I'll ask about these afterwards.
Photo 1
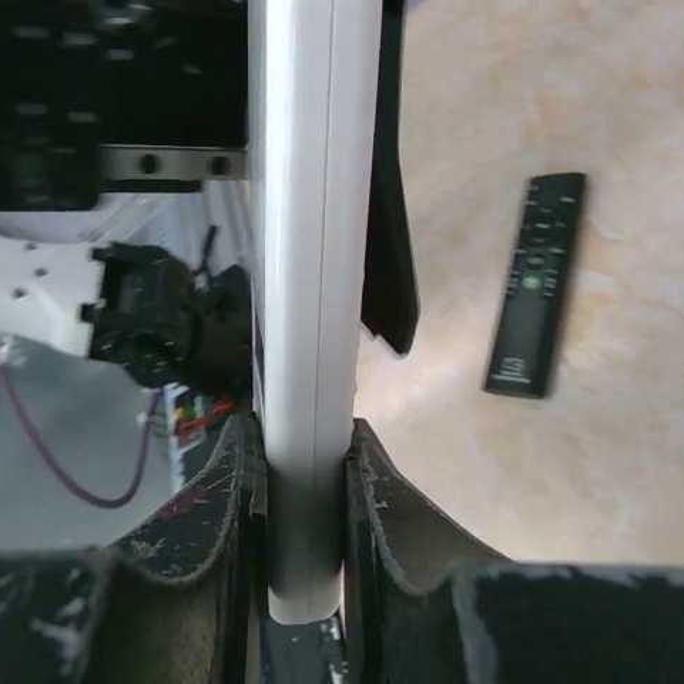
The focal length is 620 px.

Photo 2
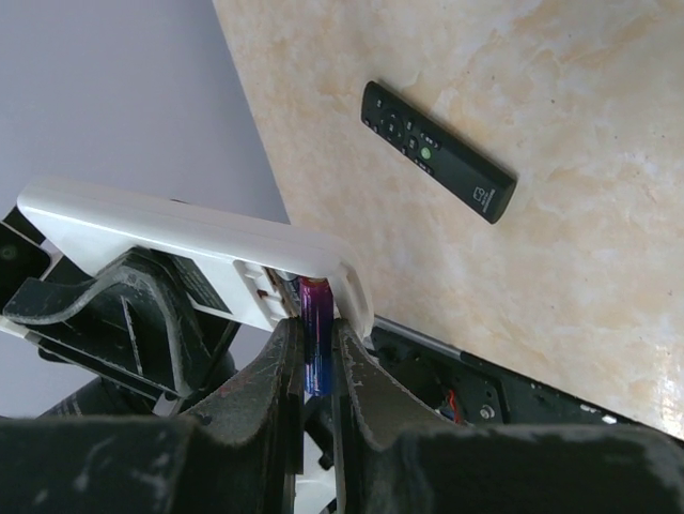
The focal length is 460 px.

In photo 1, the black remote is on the right.
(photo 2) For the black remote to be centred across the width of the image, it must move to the left.
